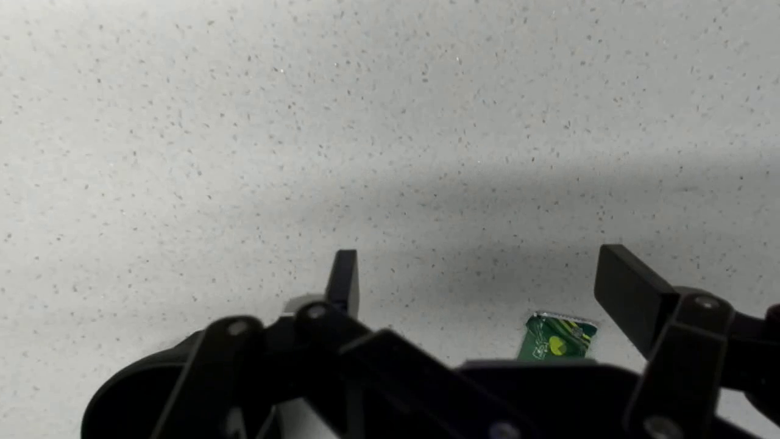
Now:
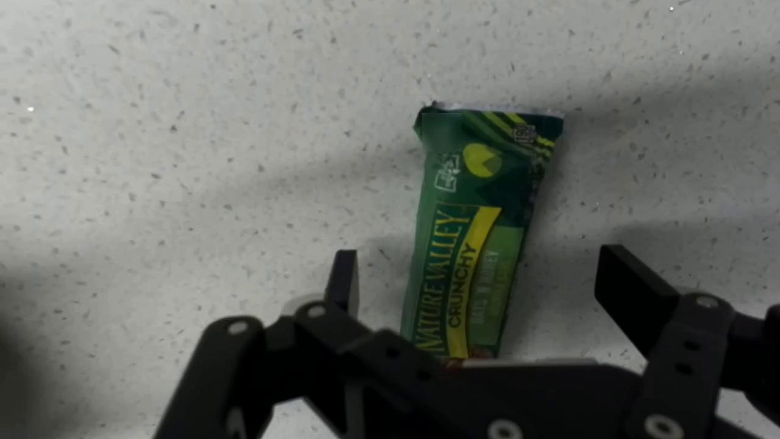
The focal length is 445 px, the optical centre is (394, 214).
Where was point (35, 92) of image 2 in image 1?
hidden
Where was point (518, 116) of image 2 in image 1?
[575, 323]
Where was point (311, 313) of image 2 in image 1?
on the gripper
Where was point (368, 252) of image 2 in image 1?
hidden
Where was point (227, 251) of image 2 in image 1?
hidden
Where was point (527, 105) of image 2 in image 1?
[579, 316]
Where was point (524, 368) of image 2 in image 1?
on the gripper
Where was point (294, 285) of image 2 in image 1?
hidden
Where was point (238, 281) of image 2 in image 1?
hidden
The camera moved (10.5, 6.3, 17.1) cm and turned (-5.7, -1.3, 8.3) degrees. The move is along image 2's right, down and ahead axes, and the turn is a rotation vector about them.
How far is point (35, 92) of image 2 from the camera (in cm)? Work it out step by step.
In image 1: hidden, so can't triangulate
Depth by eye ≈ 15.4 cm
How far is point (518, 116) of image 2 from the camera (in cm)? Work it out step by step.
In image 1: (575, 323)
Lens distortion: small
Without the rotation = (575, 323) rotated by (5.7, 1.3, -8.3) degrees = (594, 250)
Disparity in y = 250 - 116 = 134 px
Pixels from centre = 250 - 214 = 36 px
Depth = (focal length · move down - pixels from centre · move ahead) / disparity = (445 · 6.3 - 36 · 17.1) / 134 = (2803.5 - 615.6) / 134 = 2187.9 / 134 = 16.3 cm
